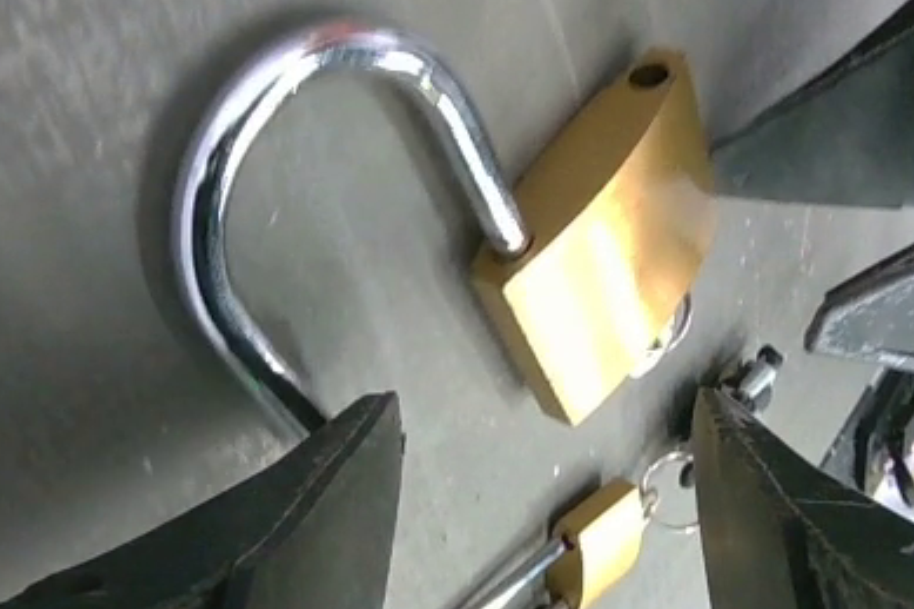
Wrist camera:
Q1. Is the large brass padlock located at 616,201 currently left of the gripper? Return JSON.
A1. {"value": false}

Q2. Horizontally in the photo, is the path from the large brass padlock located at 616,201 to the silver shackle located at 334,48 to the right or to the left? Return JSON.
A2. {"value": "left"}

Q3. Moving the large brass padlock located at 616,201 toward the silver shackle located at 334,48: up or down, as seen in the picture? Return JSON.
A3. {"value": "up"}

